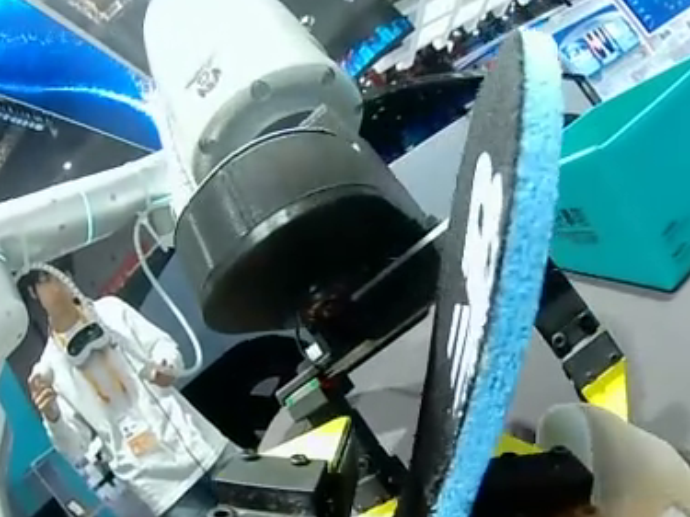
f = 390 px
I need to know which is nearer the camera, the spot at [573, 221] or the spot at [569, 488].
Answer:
The spot at [569, 488]
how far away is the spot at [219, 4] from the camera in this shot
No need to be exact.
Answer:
18 cm
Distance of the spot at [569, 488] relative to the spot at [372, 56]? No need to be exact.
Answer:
705 cm
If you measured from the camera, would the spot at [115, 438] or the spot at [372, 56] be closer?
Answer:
The spot at [115, 438]
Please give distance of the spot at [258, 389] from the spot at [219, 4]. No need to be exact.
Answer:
263 cm
